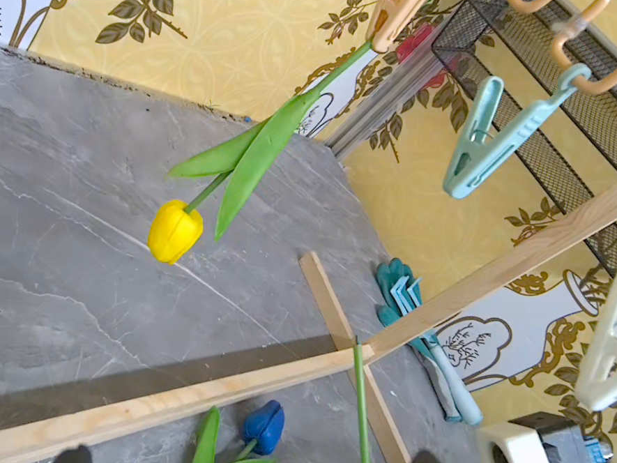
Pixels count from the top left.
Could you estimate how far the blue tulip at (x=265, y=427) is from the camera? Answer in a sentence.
The distance from the camera to the blue tulip at (x=265, y=427) is 15.8 inches.
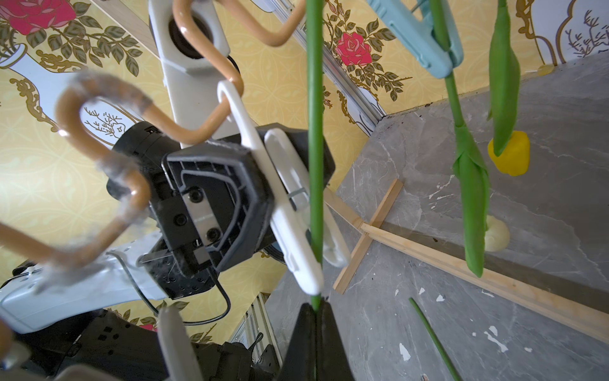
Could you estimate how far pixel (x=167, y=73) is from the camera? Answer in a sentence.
The distance from the camera to pixel (x=167, y=73) is 5.5 inches.
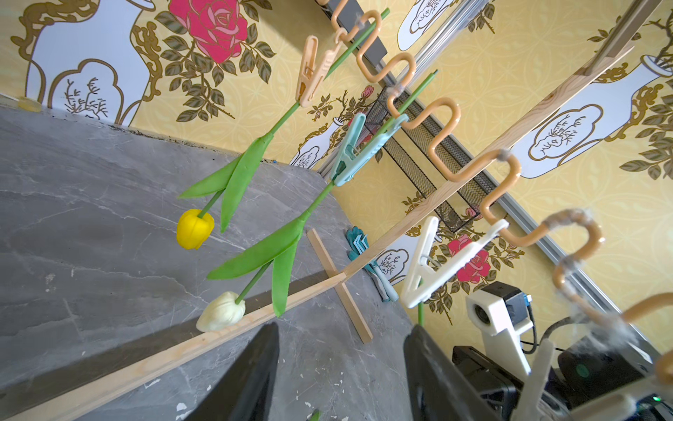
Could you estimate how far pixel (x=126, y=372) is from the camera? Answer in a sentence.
The distance from the camera to pixel (x=126, y=372) is 8.3 inches.
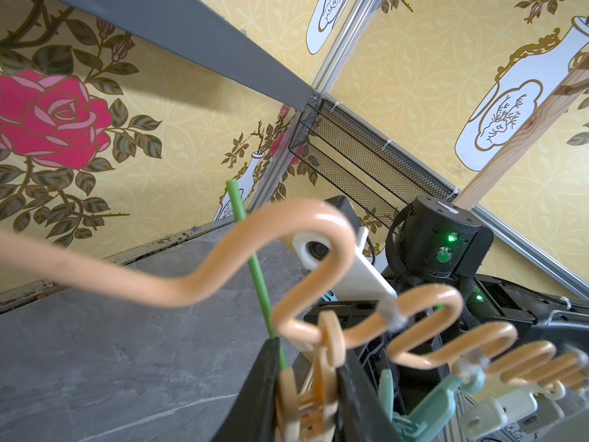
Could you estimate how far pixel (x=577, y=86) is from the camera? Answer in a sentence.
The distance from the camera to pixel (x=577, y=86) is 10.2 inches.
